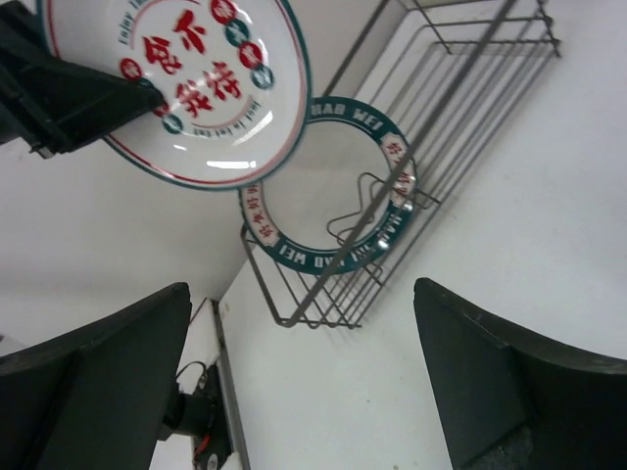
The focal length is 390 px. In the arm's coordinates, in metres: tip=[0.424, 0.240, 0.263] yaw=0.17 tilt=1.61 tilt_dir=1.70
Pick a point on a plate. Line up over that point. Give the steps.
Plate: at (227, 63)
Where the gripper would land: (563, 420)
Error right in the image: about -0.034 m
Error up in the image: about 0.194 m
Image right, in the arm's axes = (cos(yaw), sin(yaw)) = (cos(0.17), sin(0.17)) = (0.986, 0.169)
Image up, in the arm's axes = (-sin(yaw), cos(yaw)) = (-0.169, 0.986)
Move = error right * image right + error up * image up = -0.034 * (0.986, 0.169) + 0.194 * (-0.169, 0.986) = (-0.066, 0.186) m
Target = tip + move = (0.424, 0.240) + (-0.066, 0.186) = (0.358, 0.426) m
Length of the move = sqrt((-0.066)^2 + 0.186^2) = 0.197 m
Lined up already (within 0.02 m)? 0.197 >= 0.02, so no
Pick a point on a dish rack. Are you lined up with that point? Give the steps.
Dish rack: at (462, 72)
Where the gripper would land: (563, 420)
Error right in the image: about 0.073 m, ignoring height (the point only appears left of the landing spot because of the viewpoint)
Error up in the image: about 0.240 m
Image right, in the arm's axes = (cos(yaw), sin(yaw)) = (cos(0.17), sin(0.17)) = (0.986, 0.169)
Image up, in the arm's axes = (-sin(yaw), cos(yaw)) = (-0.169, 0.986)
Move = error right * image right + error up * image up = 0.073 * (0.986, 0.169) + 0.240 * (-0.169, 0.986) = (0.031, 0.249) m
Target = tip + move = (0.424, 0.240) + (0.031, 0.249) = (0.455, 0.489) m
Length of the move = sqrt(0.031^2 + 0.249^2) = 0.251 m
Lined up (within 0.02 m)? 0.251 >= 0.02, so no
